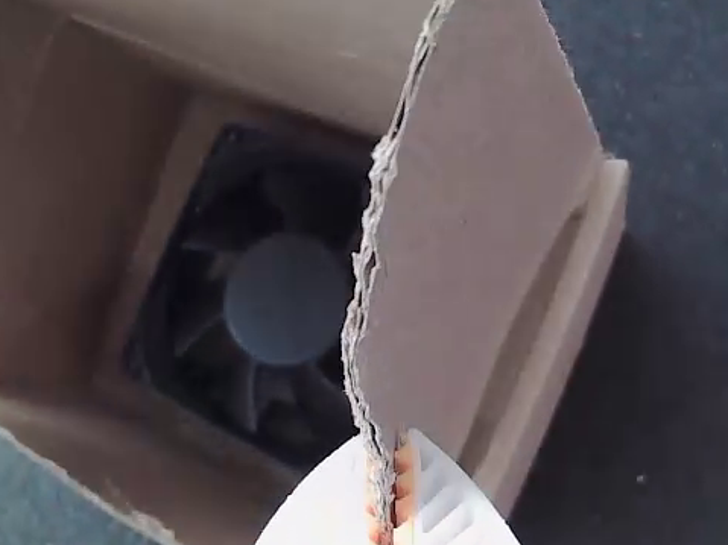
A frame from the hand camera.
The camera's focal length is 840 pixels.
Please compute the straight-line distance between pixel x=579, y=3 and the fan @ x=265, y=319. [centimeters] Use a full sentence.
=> Pixel x=579, y=3 and the fan @ x=265, y=319 sit about 15.4 cm from each other.
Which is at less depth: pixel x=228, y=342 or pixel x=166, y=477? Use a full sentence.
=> Comparing pixel x=228, y=342 and pixel x=166, y=477, the smaller distance from the camera belongs to pixel x=166, y=477.
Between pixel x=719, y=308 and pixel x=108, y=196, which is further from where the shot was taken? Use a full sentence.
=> Comparing how far pixel x=108, y=196 and pixel x=719, y=308 are from the camera, the farther is pixel x=108, y=196.
